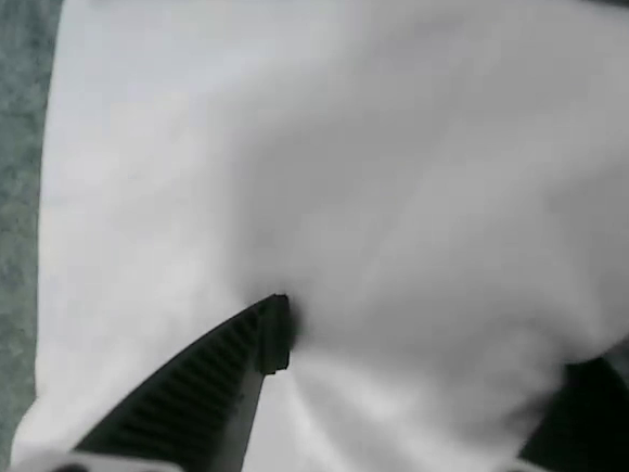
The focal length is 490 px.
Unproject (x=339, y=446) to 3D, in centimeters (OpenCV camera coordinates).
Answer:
(0.7, 5.5, 12.8)

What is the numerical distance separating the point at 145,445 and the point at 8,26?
0.123 m

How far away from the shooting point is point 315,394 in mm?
127

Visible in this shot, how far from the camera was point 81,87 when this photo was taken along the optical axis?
0.134 metres

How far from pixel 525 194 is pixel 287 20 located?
6.6 centimetres

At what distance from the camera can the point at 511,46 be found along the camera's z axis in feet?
0.328

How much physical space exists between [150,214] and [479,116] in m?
0.087

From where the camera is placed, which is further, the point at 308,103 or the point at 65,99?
the point at 65,99

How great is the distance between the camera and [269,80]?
11.6cm

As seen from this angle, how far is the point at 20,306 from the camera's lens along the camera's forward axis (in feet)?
0.508

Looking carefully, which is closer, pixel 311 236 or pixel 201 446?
pixel 201 446

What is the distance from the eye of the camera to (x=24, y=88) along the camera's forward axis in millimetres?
140

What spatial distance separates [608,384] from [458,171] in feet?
0.169

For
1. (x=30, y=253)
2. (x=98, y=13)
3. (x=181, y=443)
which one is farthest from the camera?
(x=30, y=253)

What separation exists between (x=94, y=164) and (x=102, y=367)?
0.197ft

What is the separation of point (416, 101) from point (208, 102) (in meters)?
0.051

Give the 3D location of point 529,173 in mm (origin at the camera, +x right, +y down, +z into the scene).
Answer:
(44, -13, 100)

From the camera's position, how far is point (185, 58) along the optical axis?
12.3cm

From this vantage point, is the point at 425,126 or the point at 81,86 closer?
the point at 425,126

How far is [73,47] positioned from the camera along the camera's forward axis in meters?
0.132

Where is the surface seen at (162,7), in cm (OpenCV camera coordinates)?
(-3.8, -5.7, 12.2)

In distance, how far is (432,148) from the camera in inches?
4.28

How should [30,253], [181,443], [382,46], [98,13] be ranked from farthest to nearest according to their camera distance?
[30,253] > [98,13] > [382,46] > [181,443]
